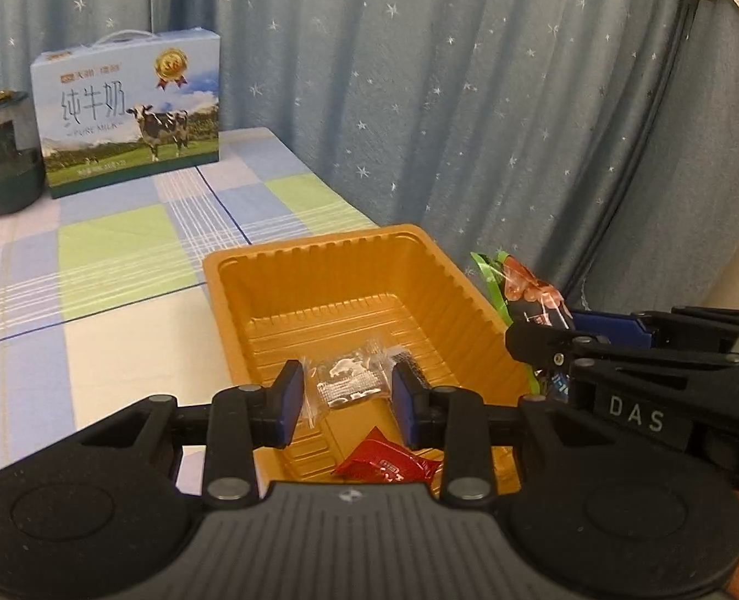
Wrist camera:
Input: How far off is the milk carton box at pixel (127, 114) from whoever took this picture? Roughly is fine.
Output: 46 cm
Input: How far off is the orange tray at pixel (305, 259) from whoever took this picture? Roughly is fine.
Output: 37 cm
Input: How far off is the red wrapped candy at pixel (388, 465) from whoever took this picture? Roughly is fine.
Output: 26 cm
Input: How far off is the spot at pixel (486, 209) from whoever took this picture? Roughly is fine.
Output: 111 cm
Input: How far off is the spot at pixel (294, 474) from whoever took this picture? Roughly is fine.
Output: 27 cm
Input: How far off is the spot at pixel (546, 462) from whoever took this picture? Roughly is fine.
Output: 7 cm
